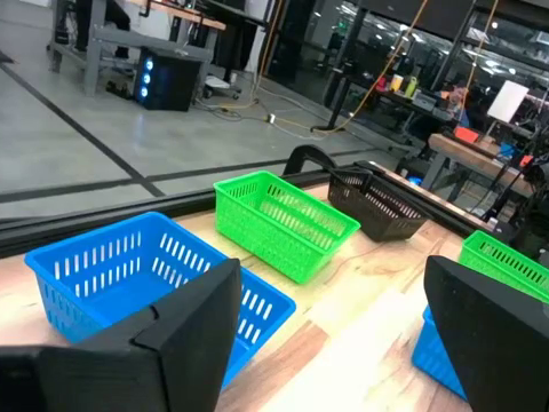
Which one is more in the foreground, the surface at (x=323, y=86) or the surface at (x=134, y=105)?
the surface at (x=134, y=105)
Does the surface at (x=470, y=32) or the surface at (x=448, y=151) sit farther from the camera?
the surface at (x=470, y=32)
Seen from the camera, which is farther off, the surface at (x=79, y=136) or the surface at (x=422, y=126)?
the surface at (x=422, y=126)
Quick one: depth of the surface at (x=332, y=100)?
4.63 m
